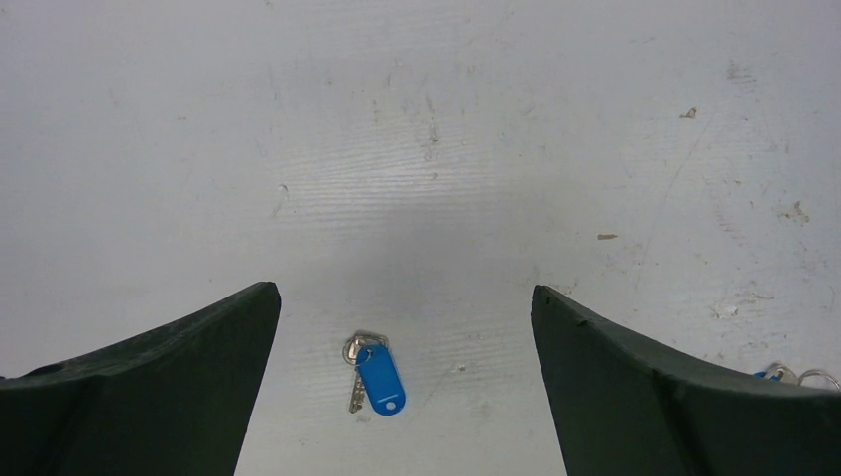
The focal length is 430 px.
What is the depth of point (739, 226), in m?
0.273
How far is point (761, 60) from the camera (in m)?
0.265
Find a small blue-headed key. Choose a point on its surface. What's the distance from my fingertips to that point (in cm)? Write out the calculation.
Where the fingertips would meet: pixel (403, 292), depth ~ 14.9 cm
Small blue-headed key: pixel (375, 362), depth ~ 26.9 cm
Forward = object depth - fingertip depth = 26.9 - 14.9 = 12.0 cm
Right of the fingertips ~ -2.2 cm
Down from the fingertips ~ 5.8 cm
Distance = sqrt(forward**2 + right**2 + down**2) = sqrt(12.0**2 + (-2.2)**2 + 5.8**2) = 13.5 cm
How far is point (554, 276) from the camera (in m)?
0.272
